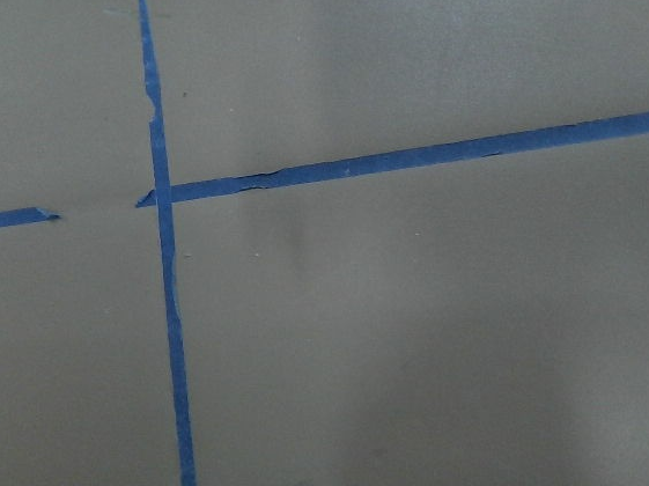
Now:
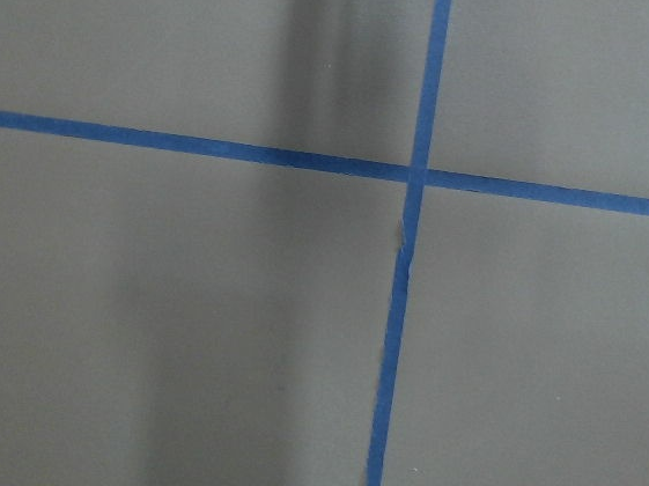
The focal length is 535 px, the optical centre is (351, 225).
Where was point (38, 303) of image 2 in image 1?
[502, 357]
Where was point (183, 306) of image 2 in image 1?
out of view
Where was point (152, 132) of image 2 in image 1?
[586, 123]
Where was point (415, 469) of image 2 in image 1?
out of view
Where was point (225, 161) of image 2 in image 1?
out of view
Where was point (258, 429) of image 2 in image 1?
out of view
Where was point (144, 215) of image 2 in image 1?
[603, 224]
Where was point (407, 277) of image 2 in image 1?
out of view
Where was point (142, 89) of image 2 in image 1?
[559, 77]
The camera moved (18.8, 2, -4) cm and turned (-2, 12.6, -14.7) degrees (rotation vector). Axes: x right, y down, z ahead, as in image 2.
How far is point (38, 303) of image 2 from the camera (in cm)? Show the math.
Match in image 1: (502, 357)
Lens distortion: small
Without the rotation = (502, 357) rotated by (2, -12.6, 14.7) degrees = (347, 352)
Parallax in x = 347 - 38 = 309 px
Pixels from centre = 347 - 351 = -4 px
Depth = (focal length · move right - pixels from centre · move ahead) / parallax = (535 · 18.8 - (-4) · (-4)) / 309 = (10058 - 16) / 309 = 10042 / 309 = 32.5 cm
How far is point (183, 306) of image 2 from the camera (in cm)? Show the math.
Match in image 1: out of view, so can't triangulate
Estimated depth ≈ 32.5 cm
